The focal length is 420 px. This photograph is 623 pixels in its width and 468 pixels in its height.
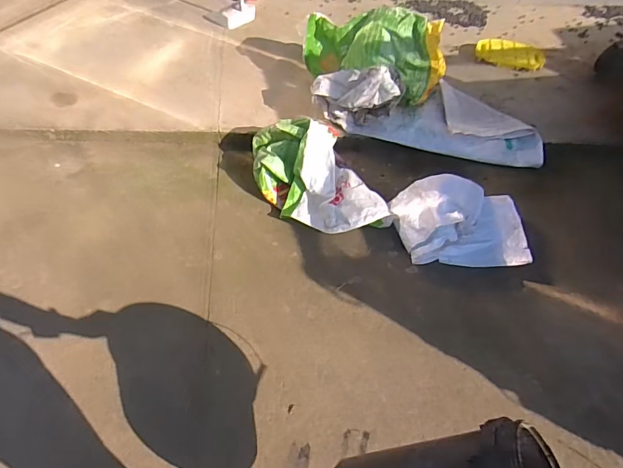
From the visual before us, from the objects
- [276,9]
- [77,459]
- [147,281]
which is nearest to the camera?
[77,459]

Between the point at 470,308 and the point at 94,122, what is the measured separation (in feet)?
5.733

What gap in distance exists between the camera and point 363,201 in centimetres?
169.4

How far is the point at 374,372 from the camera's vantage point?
1.402m

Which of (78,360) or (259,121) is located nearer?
(78,360)

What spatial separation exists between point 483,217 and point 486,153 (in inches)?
15.60

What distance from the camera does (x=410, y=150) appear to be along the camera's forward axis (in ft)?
6.800

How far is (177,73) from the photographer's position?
2.123 metres

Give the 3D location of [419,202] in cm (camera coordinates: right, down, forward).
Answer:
(41.3, -12.1, 167.3)

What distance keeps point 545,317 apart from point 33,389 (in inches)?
69.33

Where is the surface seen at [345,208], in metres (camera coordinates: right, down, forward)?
(0.128, -0.101, 1.682)

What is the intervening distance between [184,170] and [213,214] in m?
0.274

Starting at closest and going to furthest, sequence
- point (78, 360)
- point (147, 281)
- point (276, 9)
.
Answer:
point (78, 360), point (147, 281), point (276, 9)

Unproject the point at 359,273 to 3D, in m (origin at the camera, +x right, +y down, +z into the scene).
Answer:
(0.178, 0.147, 1.627)

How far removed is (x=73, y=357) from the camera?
4.267 feet

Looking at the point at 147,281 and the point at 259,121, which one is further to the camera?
the point at 259,121

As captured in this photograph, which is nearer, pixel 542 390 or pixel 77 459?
pixel 77 459

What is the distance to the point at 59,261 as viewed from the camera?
1482 millimetres

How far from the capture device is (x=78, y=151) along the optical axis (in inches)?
70.69

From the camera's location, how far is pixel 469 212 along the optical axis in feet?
5.662

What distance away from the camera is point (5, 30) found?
2.175 metres

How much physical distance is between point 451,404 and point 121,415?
1010 mm

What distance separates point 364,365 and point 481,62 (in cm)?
195.4
